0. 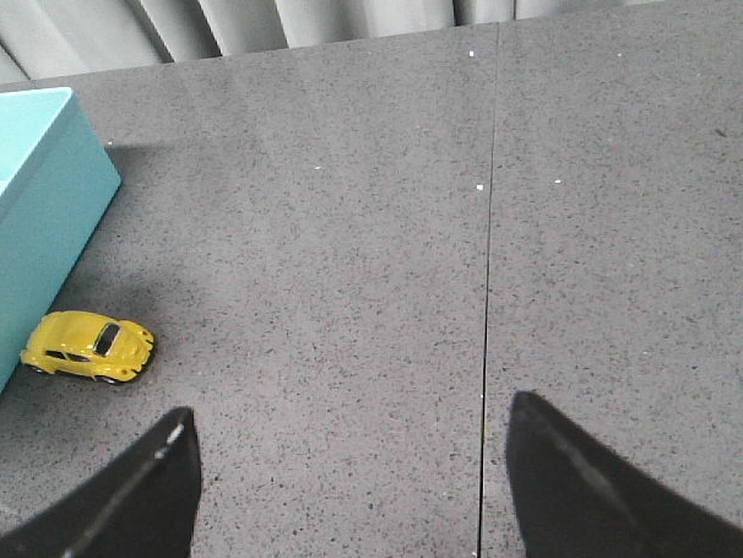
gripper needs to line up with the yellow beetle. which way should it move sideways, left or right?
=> left
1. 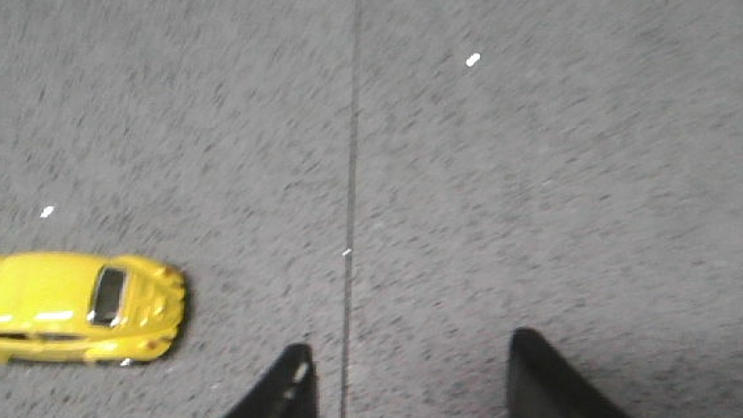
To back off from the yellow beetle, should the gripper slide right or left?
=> right
